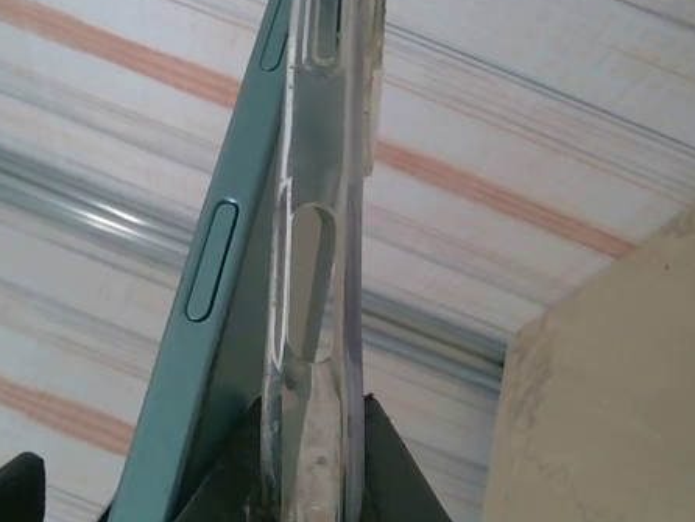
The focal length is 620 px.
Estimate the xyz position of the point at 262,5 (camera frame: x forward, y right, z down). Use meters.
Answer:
(0.476, -0.068, -0.205)

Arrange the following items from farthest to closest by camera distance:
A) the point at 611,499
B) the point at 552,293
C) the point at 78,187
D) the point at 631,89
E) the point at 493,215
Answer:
the point at 78,187
the point at 552,293
the point at 493,215
the point at 611,499
the point at 631,89

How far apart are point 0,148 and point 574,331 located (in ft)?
2.42

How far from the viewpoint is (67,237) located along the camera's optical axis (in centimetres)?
79.1

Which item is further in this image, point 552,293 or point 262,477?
point 552,293

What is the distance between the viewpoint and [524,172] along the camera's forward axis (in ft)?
1.83

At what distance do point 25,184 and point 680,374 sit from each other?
0.77 m

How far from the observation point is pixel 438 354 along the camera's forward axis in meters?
0.84

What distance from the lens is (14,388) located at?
0.70 m

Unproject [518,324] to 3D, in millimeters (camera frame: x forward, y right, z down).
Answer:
(783, 211, 78)

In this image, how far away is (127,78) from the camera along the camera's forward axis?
1.951ft

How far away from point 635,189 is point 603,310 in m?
0.13

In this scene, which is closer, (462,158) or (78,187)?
(462,158)

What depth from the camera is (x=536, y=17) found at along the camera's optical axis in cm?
42.4

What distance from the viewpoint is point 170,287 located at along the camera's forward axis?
79.3 centimetres

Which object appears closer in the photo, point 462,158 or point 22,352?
point 462,158

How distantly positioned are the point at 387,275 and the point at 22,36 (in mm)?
487

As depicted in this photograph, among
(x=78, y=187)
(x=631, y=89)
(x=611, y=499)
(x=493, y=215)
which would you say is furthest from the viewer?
(x=78, y=187)

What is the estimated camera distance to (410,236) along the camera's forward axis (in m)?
0.69

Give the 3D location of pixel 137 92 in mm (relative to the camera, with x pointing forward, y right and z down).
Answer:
(609, -216, -173)

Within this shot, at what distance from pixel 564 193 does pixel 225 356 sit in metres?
0.52

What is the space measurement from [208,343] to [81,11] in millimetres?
550

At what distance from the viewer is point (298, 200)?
0.273ft
